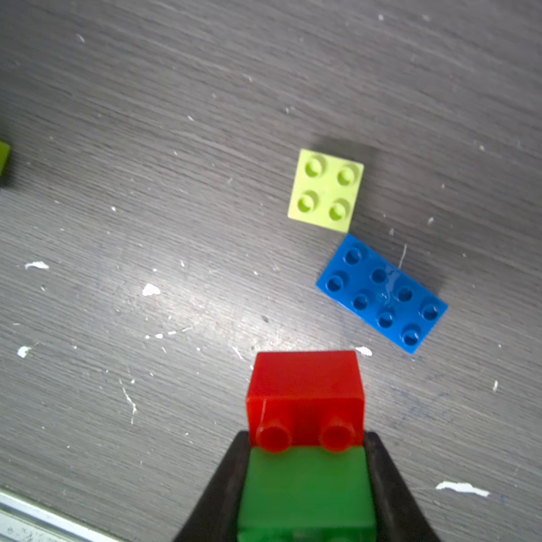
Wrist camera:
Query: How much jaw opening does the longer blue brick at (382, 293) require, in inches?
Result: Roughly 1.2 inches
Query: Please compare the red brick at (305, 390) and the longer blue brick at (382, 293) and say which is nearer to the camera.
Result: The red brick
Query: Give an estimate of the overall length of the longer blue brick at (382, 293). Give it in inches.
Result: Roughly 2.5 inches
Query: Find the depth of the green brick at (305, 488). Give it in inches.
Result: Roughly 2.8 inches
